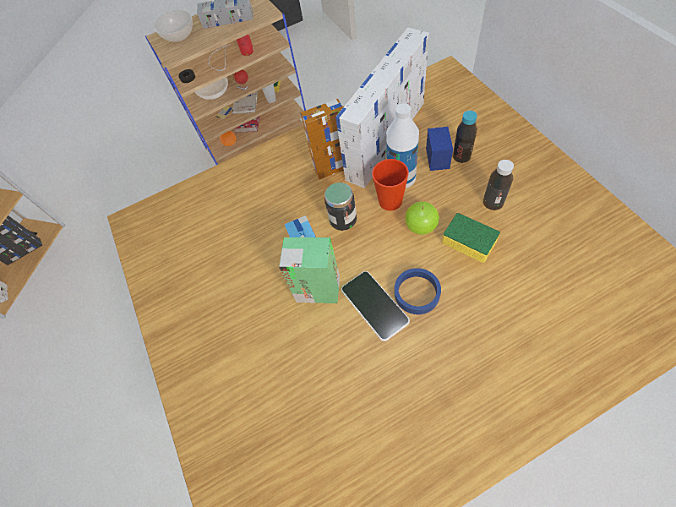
distance camera the phone at pixel (375, 306)
Roughly is fine. Tell me briefly. -> 85 cm, roughly.
How far is the spot at (332, 88) from me, looking through this camera? Roughly is fine. Tell me briefly. -> The spot at (332, 88) sits about 262 cm away.
Is the spot at (295, 248) further back in the scene than the bottle at pixel (466, 137)? -> no
